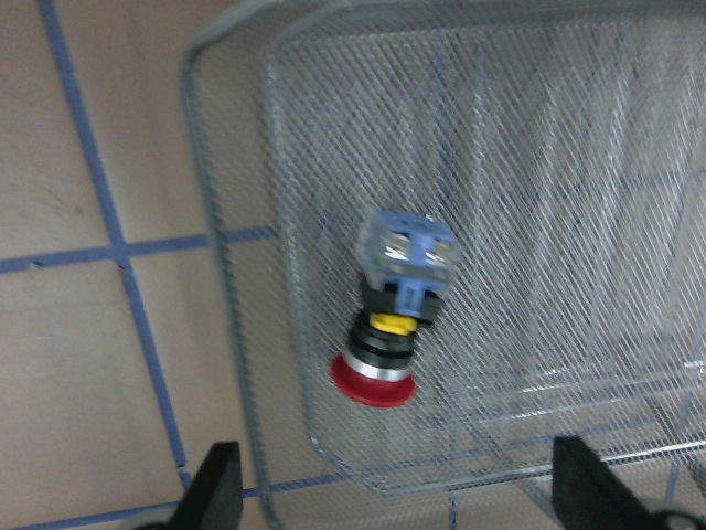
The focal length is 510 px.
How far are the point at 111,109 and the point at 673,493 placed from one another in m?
0.65

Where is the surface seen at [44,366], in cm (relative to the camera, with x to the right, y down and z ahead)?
(-24.0, 8.0, 38.8)

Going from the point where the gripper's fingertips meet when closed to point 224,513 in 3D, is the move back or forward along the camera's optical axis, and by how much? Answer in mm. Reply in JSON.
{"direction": "back", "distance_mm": 32}

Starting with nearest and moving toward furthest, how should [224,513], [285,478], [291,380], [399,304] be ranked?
[224,513]
[399,304]
[291,380]
[285,478]

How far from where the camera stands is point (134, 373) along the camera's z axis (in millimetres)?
401

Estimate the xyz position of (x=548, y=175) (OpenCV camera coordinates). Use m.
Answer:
(0.139, -0.064, 0.376)

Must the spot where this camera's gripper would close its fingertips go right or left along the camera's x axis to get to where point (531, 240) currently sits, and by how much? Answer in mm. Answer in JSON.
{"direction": "right", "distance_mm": 121}

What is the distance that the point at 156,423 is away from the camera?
16.57 inches

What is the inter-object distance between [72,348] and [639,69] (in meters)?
0.46

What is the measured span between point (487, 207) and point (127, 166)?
0.25 meters

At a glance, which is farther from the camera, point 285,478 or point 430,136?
point 285,478

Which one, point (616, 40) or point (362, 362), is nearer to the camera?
point (362, 362)

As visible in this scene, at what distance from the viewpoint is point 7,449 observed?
0.41 metres

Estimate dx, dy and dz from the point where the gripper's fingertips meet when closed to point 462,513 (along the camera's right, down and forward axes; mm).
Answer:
(93, 194, 352)

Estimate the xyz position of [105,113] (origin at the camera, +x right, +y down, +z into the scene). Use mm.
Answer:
(-164, -96, 328)

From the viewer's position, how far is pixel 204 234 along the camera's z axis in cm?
36.8

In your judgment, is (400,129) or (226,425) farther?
(226,425)

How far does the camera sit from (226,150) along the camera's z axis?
1.142 ft

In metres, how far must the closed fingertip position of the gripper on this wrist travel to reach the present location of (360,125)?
0.24

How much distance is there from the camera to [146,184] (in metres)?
0.35

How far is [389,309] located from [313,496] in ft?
1.02

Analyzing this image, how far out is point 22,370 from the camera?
0.39 metres

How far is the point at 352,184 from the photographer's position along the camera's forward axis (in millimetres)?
362

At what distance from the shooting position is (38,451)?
0.41 m

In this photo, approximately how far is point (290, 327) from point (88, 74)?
0.22 m

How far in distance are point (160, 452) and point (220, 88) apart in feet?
0.99

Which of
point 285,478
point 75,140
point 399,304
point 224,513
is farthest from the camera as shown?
point 285,478
